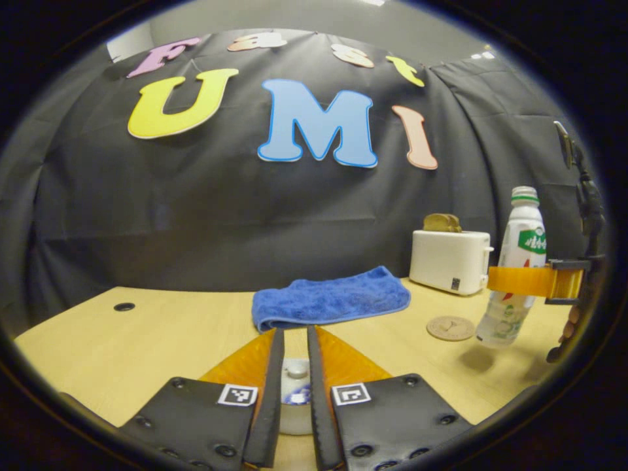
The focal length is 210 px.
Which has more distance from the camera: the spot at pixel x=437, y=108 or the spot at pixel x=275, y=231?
the spot at pixel x=437, y=108

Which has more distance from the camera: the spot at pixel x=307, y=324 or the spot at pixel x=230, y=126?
the spot at pixel x=230, y=126

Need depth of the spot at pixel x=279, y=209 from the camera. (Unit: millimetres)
515 mm

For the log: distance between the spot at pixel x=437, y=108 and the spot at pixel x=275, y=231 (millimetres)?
1004 mm

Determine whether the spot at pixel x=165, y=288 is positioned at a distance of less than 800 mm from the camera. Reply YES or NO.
YES

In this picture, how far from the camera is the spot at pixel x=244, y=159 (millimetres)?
474 mm

